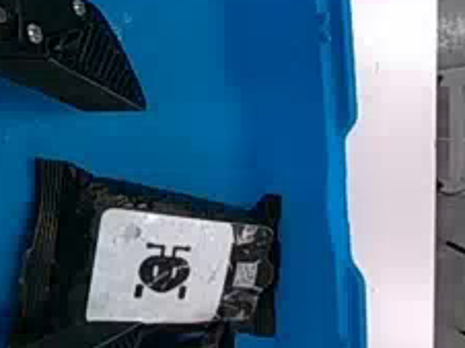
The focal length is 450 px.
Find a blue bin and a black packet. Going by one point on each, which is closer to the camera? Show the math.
Blue bin: pixel (235, 38), depth ~ 24.5 cm
Black packet: pixel (155, 256), depth ~ 20.8 cm
Comparison: 20.8 < 24.5
Closer to the camera: black packet
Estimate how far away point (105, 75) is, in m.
0.15
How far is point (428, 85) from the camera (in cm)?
38.4
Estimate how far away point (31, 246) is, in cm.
19.7
